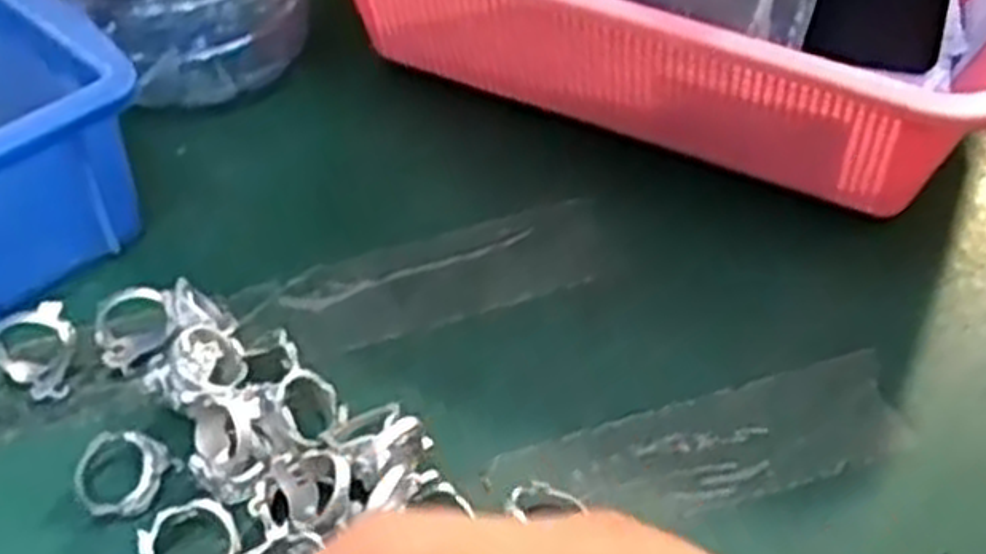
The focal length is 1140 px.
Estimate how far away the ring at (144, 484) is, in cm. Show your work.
Opposite edges: (76, 465), (174, 465)
Physical size: about 3.0 cm
Apparent size = 174 - 76 = 98 px
Distance = focal length * physical size / apparent size = 1140 * 3.0 / 98 = 34.9 cm
